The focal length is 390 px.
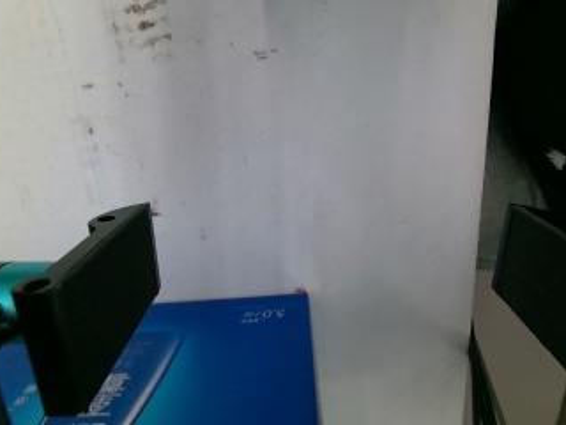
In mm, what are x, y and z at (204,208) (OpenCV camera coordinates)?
(-62, -3, 305)

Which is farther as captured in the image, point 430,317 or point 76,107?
point 430,317

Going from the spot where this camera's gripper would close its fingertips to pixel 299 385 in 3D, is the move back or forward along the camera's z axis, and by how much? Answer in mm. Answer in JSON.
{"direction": "forward", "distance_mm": 112}

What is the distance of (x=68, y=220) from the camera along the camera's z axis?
1.017 feet

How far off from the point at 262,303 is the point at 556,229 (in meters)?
0.257

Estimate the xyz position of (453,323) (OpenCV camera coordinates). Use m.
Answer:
(0.152, 0.098, 0.337)

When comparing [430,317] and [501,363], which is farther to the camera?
[501,363]

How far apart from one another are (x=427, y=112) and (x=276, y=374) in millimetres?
210

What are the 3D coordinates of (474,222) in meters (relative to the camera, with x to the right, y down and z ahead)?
(0.156, 0.008, 0.307)

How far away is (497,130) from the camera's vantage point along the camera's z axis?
380 mm

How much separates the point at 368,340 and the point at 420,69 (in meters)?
0.229

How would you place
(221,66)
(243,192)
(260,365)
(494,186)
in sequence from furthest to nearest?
(494,186)
(243,192)
(221,66)
(260,365)

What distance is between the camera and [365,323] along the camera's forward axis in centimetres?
33.7

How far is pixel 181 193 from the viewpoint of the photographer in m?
0.302

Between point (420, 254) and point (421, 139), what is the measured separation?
9.5 centimetres

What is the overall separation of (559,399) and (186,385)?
147.6 cm

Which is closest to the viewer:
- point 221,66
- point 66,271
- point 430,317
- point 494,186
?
point 66,271

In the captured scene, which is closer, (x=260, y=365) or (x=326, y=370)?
(x=260, y=365)

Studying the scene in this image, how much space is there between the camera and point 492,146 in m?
0.384

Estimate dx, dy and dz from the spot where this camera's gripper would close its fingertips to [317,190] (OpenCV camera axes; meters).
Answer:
(0.015, -0.025, 0.186)

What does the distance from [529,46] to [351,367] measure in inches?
13.01

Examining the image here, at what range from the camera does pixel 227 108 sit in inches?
11.06

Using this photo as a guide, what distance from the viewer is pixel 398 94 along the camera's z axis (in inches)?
10.87

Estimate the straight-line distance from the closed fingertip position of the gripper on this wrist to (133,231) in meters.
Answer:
0.052

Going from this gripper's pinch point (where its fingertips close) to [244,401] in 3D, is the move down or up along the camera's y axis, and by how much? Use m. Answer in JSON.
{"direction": "down", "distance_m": 0.099}

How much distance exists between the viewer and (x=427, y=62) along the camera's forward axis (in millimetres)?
269

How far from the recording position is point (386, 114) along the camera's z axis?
0.280m
